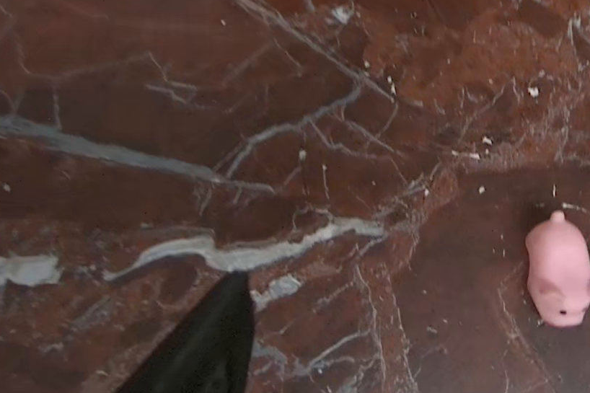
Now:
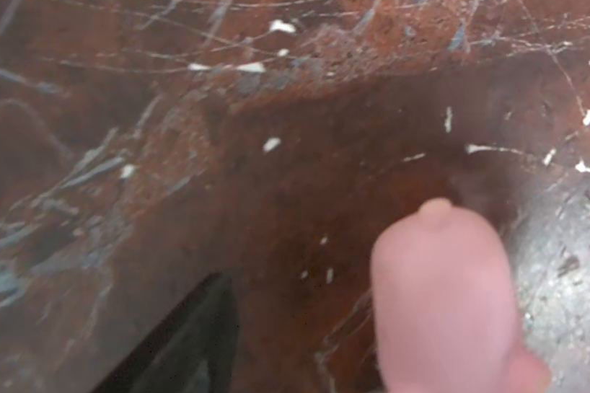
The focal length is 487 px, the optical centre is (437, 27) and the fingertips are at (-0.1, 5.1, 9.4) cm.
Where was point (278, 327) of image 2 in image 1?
[482, 273]
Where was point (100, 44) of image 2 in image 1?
[419, 138]
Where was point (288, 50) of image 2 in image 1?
[489, 151]
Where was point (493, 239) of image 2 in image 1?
[581, 237]
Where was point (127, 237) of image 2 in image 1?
[425, 221]
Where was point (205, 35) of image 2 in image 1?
[457, 140]
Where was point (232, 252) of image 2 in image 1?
[465, 235]
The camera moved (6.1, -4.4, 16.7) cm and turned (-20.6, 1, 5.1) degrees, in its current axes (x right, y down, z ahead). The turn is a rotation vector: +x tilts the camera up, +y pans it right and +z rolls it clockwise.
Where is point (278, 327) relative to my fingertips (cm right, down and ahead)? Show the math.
Match in image 1: (482, 273)
Lens distortion: small
Corrected for the turn = (482, 273) rotated by (20.6, -1, -5.1) degrees = (481, 76)
Shift in y = 76 − 327 = -251 px
Pixels from centre = 76 − 27 = 49 px
Depth = (focal length × move down − pixels from centre × move ahead) ÷ shift = (487 × (-4.4) − 49 × 16.7) ÷ (-251) = (-2142.8 − 818.3) ÷ (-251) = -2961.1 ÷ (-251) = 11.8 cm
Right of the camera ≈ -3.9 cm
Down from the camera ≈ 6.8 cm
Offset = (right, down, depth) − fingertips = (-3.9, 6.8, 11.8) − (-0.1, 5.1, 9.4) = (-3.8, 1.7, 2.4) cm
Is that point where the fingertips would close? no
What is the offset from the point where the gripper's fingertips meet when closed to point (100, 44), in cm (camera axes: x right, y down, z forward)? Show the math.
Match in image 1: (419, 138)
Lens distortion: small
Corrected for the turn = (419, 138) rotated by (20.6, -1, -5.1) degrees = (413, -38)
Shift in x = 413 − 100 = 313 px
Pixels from centre = 413 − 437 = -24 px
Depth = (focal length × move right − pixels from centre × move ahead) ÷ shift = (487 × 6.1 − (-24) × 16.7) ÷ 313 = (2970.7 − (-400.8)) ÷ 313 = 3371.5 ÷ 313 = 10.8 cm
Right of the camera = (x − centre x) × depth ÷ focal length = (100 − 437) × 10.8 ÷ 487 = -7.5 cm
Down from the camera = (y − centre y) × depth ÷ focal length = (44 − 27) × 10.8 ÷ 487 = 0.4 cm
Offset = (right, down, depth) − fingertips = (-7.5, 0.4, 10.8) − (-0.1, 5.1, 9.4) = (-7.4, -4.7, 1.4) cm
Is that point where the fingertips would close? no
